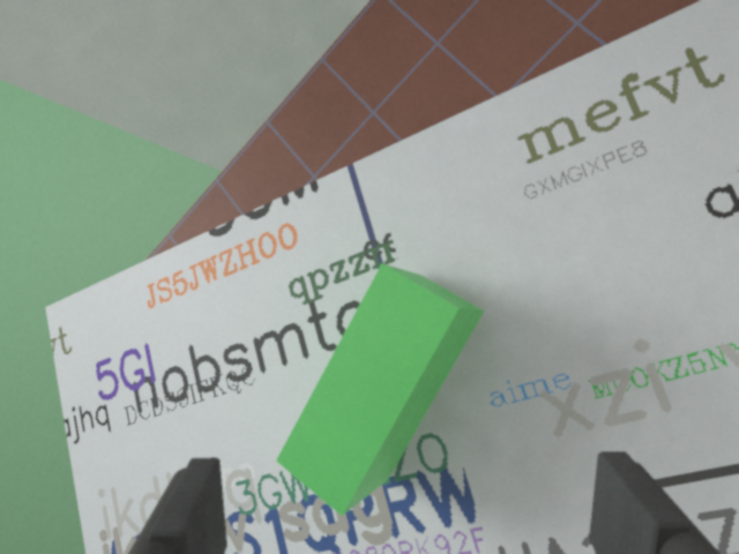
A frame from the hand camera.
Query: am i right that the block at pixel column 378, row 387 is further from camera than the spot at pixel column 296, row 32
Result: no
Query: How much distance separates the camera from the spot at pixel column 261, row 64 (centimetres)?
Result: 73 cm
Query: I need to know: is the spot at pixel column 493, row 89 over 10 cm from the camera?
Result: yes
